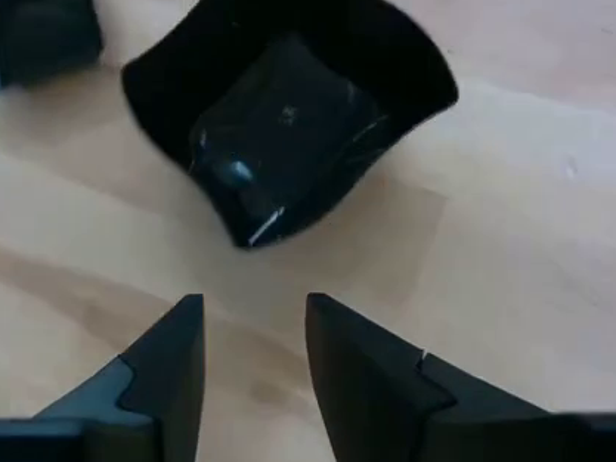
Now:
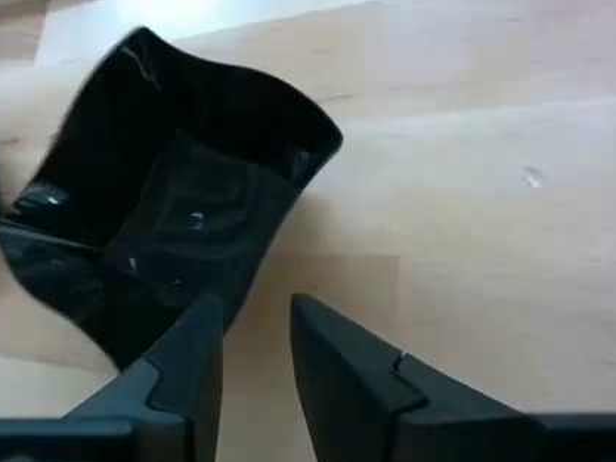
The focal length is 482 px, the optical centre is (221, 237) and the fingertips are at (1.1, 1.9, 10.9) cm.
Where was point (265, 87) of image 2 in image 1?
[402, 29]
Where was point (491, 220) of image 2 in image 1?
[526, 191]
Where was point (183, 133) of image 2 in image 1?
[297, 35]
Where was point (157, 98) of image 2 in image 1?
out of view
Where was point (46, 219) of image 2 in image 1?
[157, 75]
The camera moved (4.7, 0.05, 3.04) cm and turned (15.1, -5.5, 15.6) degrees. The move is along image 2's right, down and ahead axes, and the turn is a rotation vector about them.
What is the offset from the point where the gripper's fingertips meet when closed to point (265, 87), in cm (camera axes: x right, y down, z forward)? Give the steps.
Match in image 1: (402, 29)
Lens distortion: small
Corrected for the turn = (402, 29) rotated by (-15.1, 5.5, -15.6) degrees = (394, 118)
Parallax in x = 394 - 265 = 129 px
Pixels from centre = 394 - 221 = 173 px
Depth = (focal length * move right - pixels from centre * move ahead) / parallax = (482 * 4.7 - 173 * 3.04) / 129 = (2265.4 - 525.92) / 129 = 1739.48 / 129 = 13.5 cm
Right of the camera = (x - centre x) * depth / focal length = (265 - 221) * 13.5 / 482 = 1.2 cm
Down from the camera = (y - centre y) * depth / focal length = (87 - 237) * 13.5 / 482 = -4.2 cm
From the fingertips = (right, down, depth) - fingertips = (1.2, -4.2, 13.5) - (1.1, 1.9, 10.9) = (0.1, -6.1, 2.6) cm
Between the fingers? no
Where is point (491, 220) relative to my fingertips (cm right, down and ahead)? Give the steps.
Match in image 1: (526, 191)
Lens distortion: small
Corrected for the turn = (526, 191) rotated by (-15.1, 5.5, -15.6) degrees = (582, 227)
Parallax in x = 582 - 491 = 91 px
Pixels from centre = 582 - 221 = 361 px
Depth = (focal length * move right - pixels from centre * move ahead) / parallax = (482 * 4.7 - 361 * 3.04) / 91 = (2265.4 - 1097.44) / 91 = 1167.96 / 91 = 12.8 cm
Right of the camera = (x - centre x) * depth / focal length = (491 - 221) * 12.8 / 482 = 7.2 cm
Down from the camera = (y - centre y) * depth / focal length = (220 - 237) * 12.8 / 482 = -0.5 cm
From the fingertips = (right, down, depth) - fingertips = (7.2, -0.5, 12.8) - (1.1, 1.9, 10.9) = (6.1, -2.4, 1.9) cm
Between the fingers? no
